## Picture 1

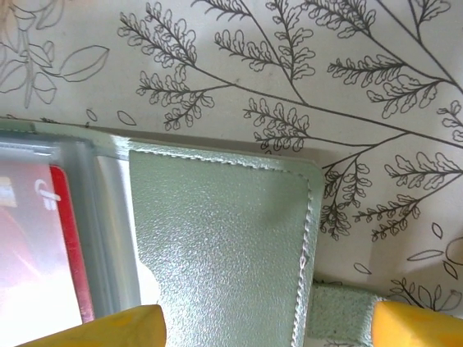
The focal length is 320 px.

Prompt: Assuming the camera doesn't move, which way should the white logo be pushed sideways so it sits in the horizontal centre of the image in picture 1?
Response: right

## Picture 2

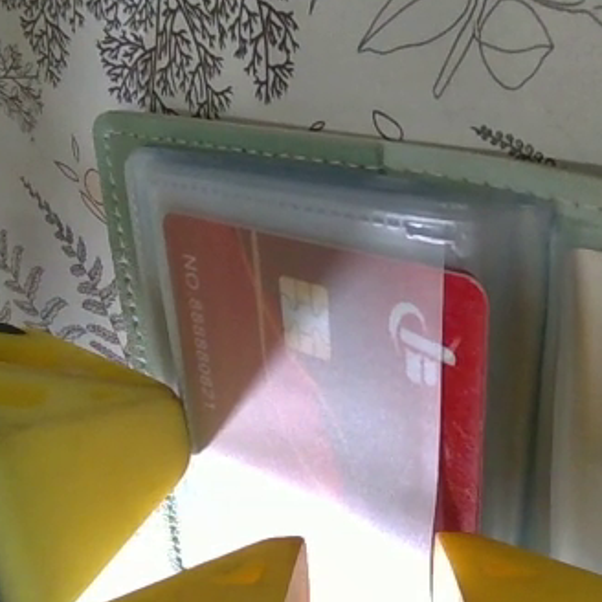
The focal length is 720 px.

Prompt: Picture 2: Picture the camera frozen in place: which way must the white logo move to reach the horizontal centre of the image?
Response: left

